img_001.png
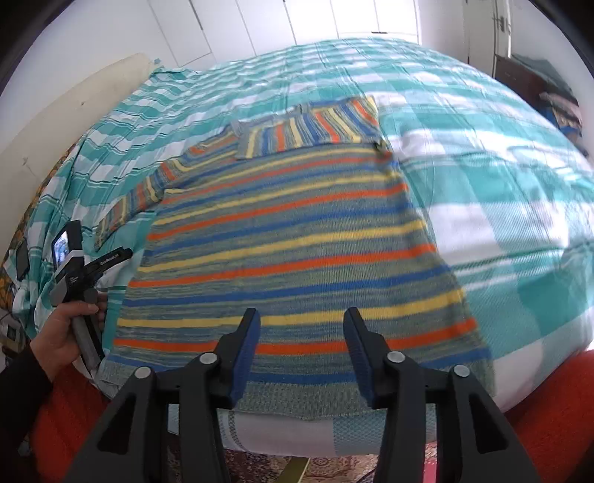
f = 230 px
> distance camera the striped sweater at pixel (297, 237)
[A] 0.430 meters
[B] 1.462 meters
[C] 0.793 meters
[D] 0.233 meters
D
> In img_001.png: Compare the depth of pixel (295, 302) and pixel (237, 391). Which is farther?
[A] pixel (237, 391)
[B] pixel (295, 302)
B
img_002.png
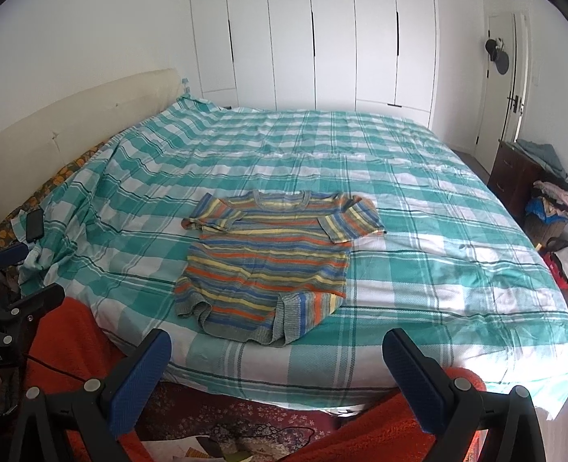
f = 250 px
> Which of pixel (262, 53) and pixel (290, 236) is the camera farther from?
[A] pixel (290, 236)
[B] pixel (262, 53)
B
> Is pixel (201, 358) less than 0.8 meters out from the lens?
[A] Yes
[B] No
A
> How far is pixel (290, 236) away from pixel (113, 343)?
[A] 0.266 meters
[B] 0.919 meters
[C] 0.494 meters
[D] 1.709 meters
C
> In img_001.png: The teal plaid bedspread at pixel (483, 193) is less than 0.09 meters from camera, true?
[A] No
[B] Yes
A
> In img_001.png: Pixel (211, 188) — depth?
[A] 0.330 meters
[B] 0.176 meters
A
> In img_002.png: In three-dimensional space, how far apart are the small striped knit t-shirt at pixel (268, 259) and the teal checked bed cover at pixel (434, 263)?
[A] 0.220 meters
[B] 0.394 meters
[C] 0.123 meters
B
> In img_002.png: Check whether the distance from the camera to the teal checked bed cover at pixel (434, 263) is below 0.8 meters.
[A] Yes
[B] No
A
